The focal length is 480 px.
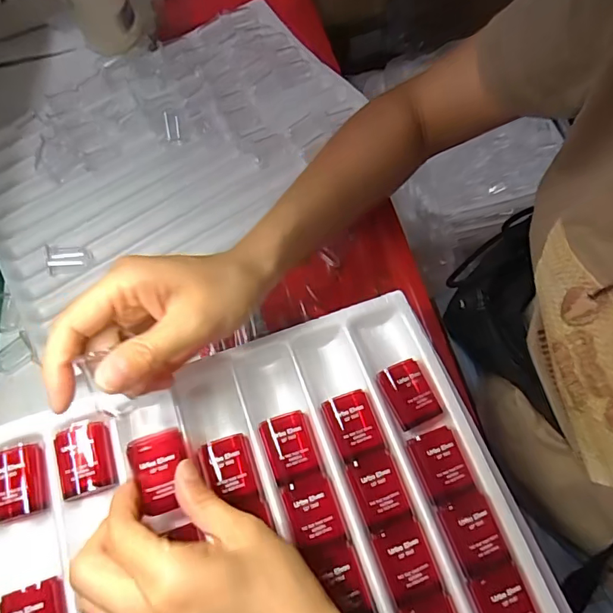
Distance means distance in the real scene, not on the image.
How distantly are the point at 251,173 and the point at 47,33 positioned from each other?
1.116 feet

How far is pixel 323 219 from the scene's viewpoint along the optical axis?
0.319 m

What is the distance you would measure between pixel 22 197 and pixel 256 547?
424 millimetres

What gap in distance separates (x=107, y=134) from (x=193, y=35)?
0.539ft

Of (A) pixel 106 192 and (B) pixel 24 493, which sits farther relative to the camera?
(A) pixel 106 192

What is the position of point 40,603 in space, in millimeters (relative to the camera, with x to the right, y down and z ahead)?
(-148, 165, 265)

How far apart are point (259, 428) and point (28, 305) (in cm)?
26.4

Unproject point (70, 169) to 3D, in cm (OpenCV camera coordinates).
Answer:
(-23.9, -13.9, 48.2)

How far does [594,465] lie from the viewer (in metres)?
0.298

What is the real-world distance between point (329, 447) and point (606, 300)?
0.606ft

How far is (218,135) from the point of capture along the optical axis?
496 millimetres

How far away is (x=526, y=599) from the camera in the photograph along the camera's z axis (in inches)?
10.41

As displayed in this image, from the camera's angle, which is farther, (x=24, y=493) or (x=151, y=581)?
(x=24, y=493)

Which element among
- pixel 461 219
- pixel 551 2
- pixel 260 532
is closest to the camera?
pixel 260 532

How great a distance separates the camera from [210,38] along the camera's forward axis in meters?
0.548

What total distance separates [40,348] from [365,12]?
106.8 centimetres

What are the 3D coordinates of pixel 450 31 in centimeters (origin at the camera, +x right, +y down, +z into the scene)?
(32.7, -62.6, 108.0)

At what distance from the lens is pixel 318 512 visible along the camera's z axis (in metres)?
0.279

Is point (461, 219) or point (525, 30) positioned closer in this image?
point (525, 30)

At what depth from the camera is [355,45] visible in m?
1.154

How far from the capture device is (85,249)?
44.5cm

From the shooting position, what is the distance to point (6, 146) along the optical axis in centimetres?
49.7

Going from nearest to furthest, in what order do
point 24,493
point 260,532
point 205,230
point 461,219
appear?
point 260,532 < point 24,493 < point 205,230 < point 461,219
